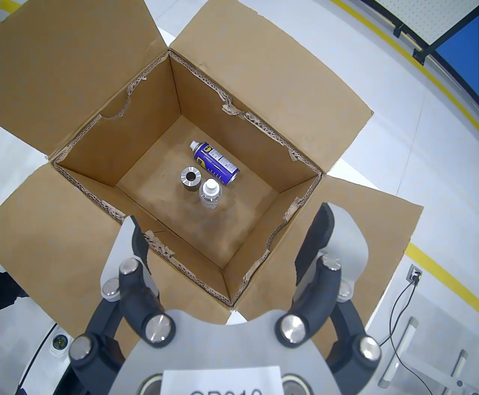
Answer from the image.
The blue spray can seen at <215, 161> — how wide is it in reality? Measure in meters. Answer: 0.04 meters.
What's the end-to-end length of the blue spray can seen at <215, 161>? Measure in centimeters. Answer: 12 centimeters.
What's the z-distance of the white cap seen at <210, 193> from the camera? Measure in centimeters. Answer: 28 centimeters.
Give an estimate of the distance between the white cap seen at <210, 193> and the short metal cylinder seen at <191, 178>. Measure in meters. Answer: 0.10 meters.
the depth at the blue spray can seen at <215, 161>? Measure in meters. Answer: 0.36 meters.
